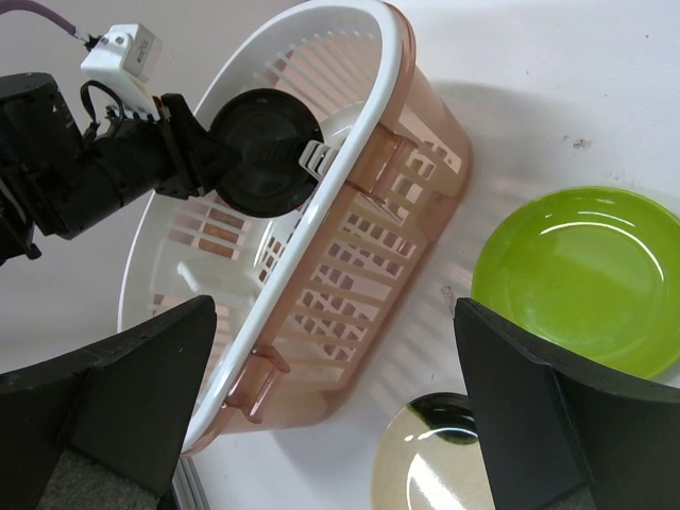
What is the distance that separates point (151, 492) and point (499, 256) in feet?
0.988

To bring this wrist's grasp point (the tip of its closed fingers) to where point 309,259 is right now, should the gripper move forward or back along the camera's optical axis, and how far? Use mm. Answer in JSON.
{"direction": "forward", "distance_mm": 143}

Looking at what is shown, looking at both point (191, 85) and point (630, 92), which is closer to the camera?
point (630, 92)

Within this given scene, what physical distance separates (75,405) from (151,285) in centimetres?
46.2

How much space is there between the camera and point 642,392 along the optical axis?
0.066 meters

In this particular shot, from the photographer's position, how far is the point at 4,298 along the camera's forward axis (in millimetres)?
672

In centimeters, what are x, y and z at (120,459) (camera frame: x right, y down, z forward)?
(-4.9, 4.5, 8.8)

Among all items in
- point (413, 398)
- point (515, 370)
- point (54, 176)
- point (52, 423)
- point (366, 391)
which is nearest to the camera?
point (52, 423)

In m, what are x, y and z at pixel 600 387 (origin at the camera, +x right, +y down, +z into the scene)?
(0.042, 0.023, 0.069)

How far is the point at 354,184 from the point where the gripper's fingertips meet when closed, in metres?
0.147

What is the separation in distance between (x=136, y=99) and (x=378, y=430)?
0.358 metres

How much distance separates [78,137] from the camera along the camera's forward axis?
313mm

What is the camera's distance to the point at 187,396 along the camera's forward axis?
123 millimetres

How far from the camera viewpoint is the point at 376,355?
41.2 centimetres

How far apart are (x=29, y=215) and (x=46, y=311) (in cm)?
51.3

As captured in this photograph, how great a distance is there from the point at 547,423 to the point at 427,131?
288 mm

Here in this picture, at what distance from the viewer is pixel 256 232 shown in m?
0.596

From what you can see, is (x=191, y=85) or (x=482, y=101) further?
(x=191, y=85)

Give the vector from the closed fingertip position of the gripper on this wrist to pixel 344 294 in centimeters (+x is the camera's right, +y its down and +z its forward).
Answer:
(0.2, 1.6, 19.0)

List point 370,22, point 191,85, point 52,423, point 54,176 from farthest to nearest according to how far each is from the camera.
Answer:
point 191,85 > point 370,22 > point 54,176 > point 52,423

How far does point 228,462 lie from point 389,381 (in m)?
0.265

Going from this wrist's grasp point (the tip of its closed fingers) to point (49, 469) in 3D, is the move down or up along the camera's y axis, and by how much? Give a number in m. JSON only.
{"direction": "down", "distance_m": 0.017}

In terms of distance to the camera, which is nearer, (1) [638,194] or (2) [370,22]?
(1) [638,194]

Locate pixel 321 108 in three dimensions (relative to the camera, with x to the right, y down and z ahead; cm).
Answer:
(-3.6, -18.4, 53.6)

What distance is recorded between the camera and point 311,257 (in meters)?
0.293

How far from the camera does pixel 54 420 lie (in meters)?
0.069

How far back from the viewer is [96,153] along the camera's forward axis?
33.0cm
